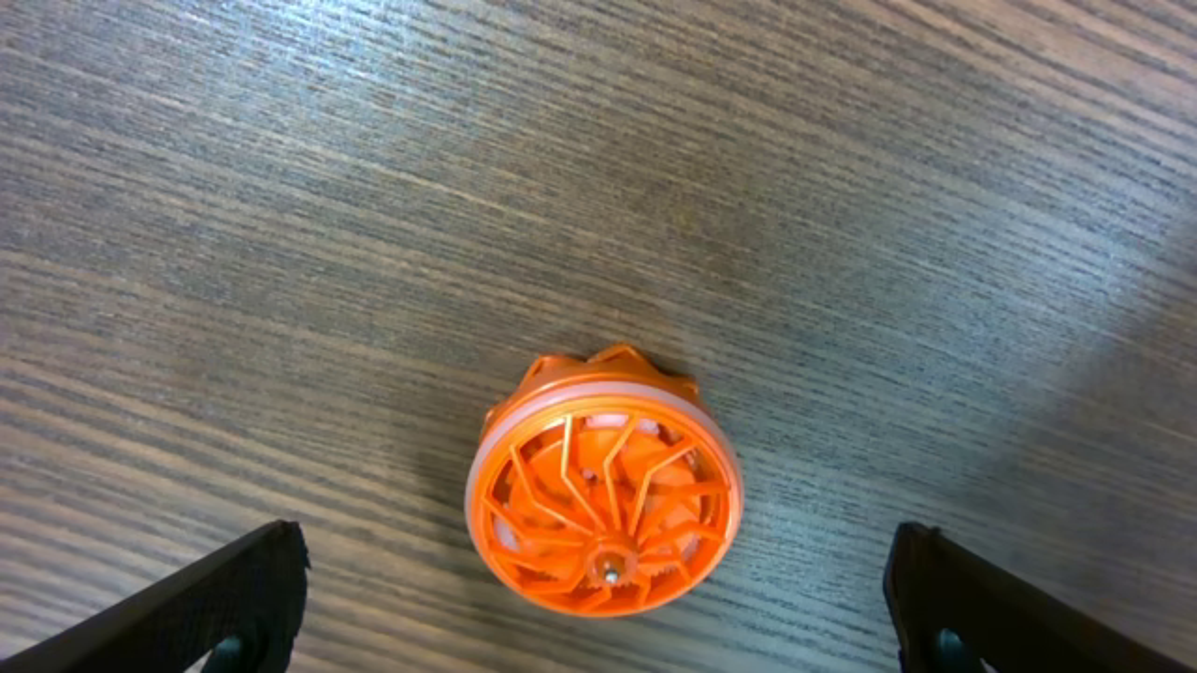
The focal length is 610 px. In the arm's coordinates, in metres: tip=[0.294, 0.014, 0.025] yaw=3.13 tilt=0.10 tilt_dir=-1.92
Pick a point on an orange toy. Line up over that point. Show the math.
Orange toy: at (605, 492)
Going straight down, the gripper lands at: (593, 524)
Gap right in the image ≈ 0.002 m
Gap up in the image ≈ 0.002 m
Image right, in the arm's axes = (cos(yaw), sin(yaw)) = (cos(3.13), sin(3.13)) = (-1.000, 0.012)
Image up, in the arm's axes = (-sin(yaw), cos(yaw)) = (-0.012, -1.000)
Move = gap right × image right + gap up × image up = 0.002 × (-1.000, 0.012) + 0.002 × (-0.012, -1.000) = (-0.002, -0.002) m
Target = tip + move = (0.294, 0.014) + (-0.002, -0.002) = (0.292, 0.012) m
Distance to move = √((-0.002)² + (-0.002)²) = 0.003 m
Lined up to begin with (within 0.02 m)? 0.003 < 0.02, so yes
